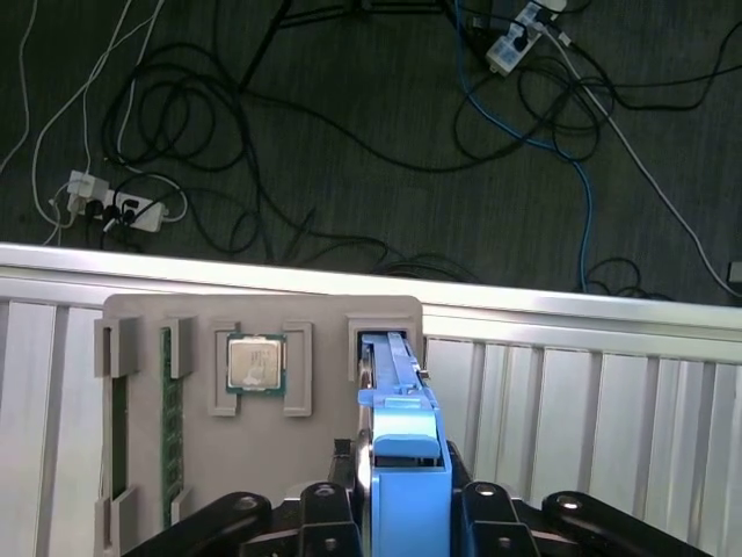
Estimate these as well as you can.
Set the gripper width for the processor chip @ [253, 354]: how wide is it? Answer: 3.4 cm.
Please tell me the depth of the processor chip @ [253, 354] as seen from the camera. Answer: 28.2 cm.
